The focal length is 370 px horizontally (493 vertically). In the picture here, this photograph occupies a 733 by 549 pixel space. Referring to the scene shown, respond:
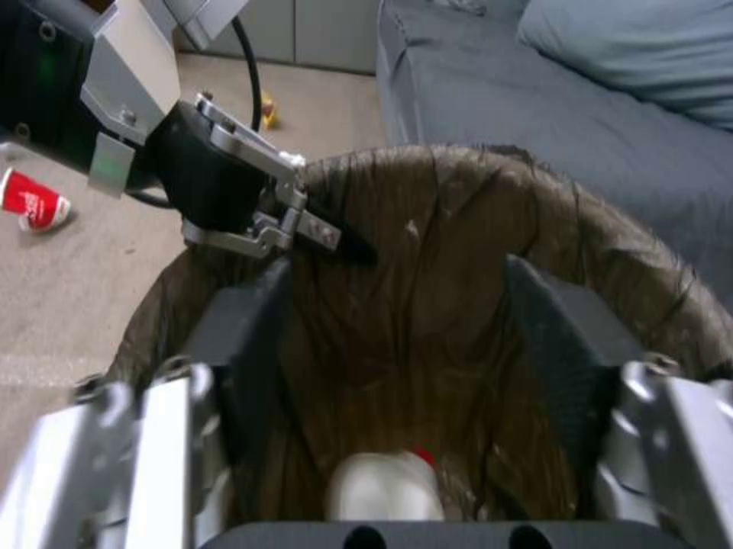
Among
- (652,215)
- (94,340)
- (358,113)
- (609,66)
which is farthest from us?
(358,113)

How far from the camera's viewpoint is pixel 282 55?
170.8 cm

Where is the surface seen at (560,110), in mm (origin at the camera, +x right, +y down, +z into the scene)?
(322, -207, 616)

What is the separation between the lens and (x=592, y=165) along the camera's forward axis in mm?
478

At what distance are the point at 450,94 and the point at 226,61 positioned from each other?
143.1cm

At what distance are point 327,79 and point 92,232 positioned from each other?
3.682 ft

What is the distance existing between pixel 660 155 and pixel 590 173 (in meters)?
0.16

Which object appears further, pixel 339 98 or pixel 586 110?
pixel 339 98

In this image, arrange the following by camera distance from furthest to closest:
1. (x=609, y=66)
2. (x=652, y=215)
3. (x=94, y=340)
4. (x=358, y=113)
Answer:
(x=358, y=113) → (x=609, y=66) → (x=94, y=340) → (x=652, y=215)

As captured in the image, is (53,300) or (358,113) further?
(358,113)

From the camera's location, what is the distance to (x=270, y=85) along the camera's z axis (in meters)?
1.52

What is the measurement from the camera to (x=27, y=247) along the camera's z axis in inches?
27.95

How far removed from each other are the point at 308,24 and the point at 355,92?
35.3 cm

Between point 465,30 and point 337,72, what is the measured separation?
2.856 feet

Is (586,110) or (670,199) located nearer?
(670,199)

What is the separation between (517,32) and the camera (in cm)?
104.5

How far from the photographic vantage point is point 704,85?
68.7 centimetres

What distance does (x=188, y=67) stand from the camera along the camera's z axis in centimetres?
154.6

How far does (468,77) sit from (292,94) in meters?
0.98

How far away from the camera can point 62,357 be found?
1.827 ft

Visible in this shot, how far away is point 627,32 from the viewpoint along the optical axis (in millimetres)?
772

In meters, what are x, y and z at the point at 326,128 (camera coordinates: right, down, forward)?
(-0.142, -0.382, 1.281)

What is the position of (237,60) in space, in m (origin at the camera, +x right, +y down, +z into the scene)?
(-0.594, -0.741, 1.692)
